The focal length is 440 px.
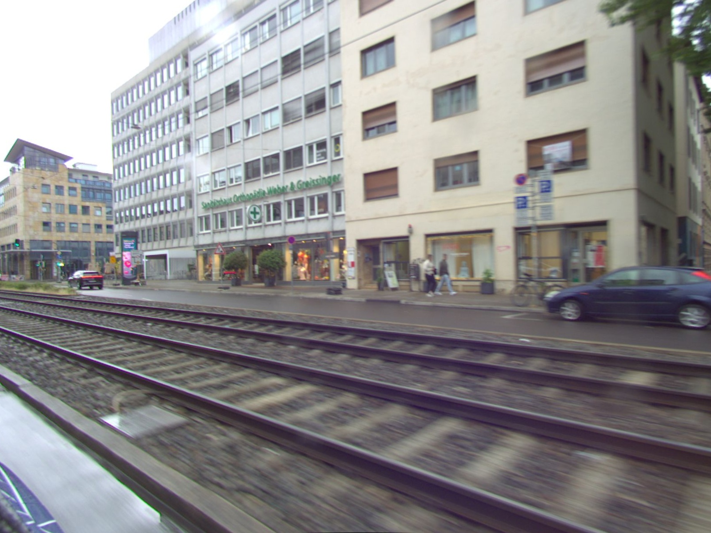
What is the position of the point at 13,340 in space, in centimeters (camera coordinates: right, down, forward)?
(-761, 161, 1000)

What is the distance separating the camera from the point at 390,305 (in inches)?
710

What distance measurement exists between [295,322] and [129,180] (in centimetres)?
6367

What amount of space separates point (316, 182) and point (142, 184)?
43.8 m

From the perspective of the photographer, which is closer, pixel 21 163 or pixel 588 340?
pixel 588 340

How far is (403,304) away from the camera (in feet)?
57.9

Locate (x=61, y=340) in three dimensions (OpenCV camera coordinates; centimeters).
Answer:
(-693, 170, 1054)

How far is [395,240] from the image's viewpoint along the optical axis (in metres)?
22.6

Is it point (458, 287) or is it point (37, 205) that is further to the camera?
point (37, 205)

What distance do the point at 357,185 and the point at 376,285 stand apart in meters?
5.43

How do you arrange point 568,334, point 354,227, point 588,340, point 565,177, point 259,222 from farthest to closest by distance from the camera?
1. point 259,222
2. point 354,227
3. point 565,177
4. point 568,334
5. point 588,340

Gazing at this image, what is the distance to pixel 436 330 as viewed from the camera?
31.2ft

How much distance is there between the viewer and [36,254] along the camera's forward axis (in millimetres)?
78106

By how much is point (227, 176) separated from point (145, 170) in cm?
3331

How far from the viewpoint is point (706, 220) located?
43.2m

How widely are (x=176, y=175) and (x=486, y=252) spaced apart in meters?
46.7

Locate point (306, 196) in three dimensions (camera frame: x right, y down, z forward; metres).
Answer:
(-3.21, -4.42, 29.03)

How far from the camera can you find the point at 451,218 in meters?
20.2

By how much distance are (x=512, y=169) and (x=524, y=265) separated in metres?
3.97

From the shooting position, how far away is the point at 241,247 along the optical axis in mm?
33705

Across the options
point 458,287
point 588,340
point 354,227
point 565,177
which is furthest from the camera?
point 354,227

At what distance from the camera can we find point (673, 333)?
10158mm

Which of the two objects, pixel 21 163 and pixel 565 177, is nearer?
pixel 565 177
